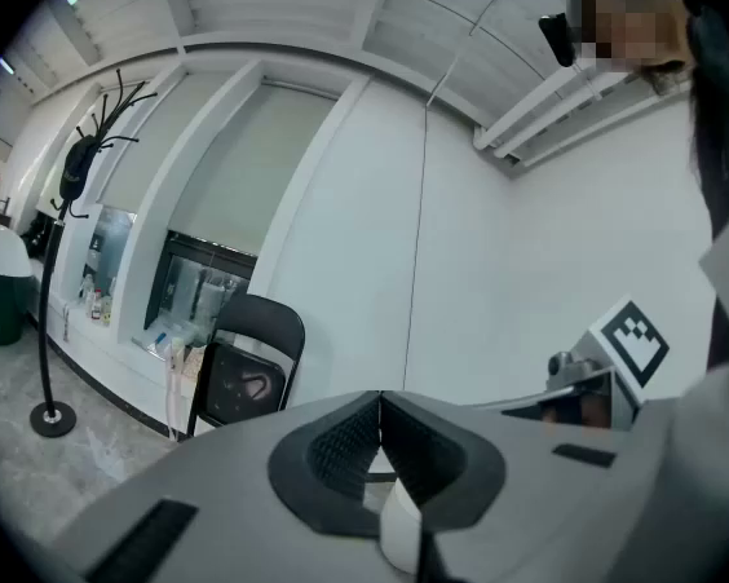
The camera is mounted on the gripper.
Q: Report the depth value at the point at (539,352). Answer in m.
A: It's about 0.966 meters away.
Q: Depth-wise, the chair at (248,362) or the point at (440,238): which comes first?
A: The closer one is the chair at (248,362).
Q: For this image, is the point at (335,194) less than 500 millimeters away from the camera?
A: nope
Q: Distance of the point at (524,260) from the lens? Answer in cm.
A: The camera is 118.4 centimeters from the point at (524,260).
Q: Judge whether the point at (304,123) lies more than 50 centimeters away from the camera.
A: yep
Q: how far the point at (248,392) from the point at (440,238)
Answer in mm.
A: About 1320 millimeters.
